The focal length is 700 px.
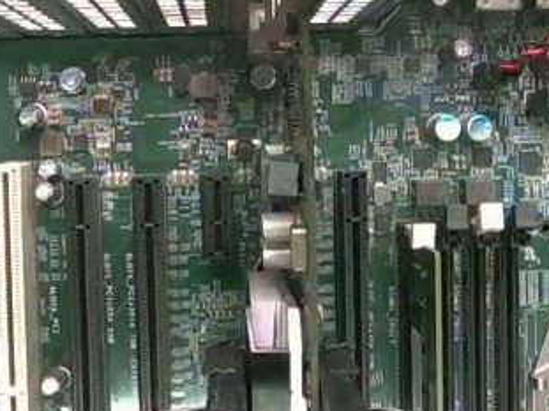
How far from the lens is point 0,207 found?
0.197 m

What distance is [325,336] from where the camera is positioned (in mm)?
219

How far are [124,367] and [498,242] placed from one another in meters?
0.121

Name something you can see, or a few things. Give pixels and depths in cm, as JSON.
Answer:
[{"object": "motherboard", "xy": [142, 159], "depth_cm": 21.1}]

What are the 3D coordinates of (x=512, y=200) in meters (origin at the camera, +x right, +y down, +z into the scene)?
(0.074, -0.002, 0.221)

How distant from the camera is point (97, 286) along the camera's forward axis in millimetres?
212

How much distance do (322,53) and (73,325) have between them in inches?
4.44

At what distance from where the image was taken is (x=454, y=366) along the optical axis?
22.2 centimetres

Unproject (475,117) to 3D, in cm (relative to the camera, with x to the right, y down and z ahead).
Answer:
(6.0, -2.7, 21.0)

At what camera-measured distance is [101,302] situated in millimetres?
213

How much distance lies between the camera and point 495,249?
0.714ft

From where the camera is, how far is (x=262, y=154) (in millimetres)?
214

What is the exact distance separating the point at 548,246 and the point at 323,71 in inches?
3.53

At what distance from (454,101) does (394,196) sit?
35 mm

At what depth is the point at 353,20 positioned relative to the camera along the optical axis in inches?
7.68
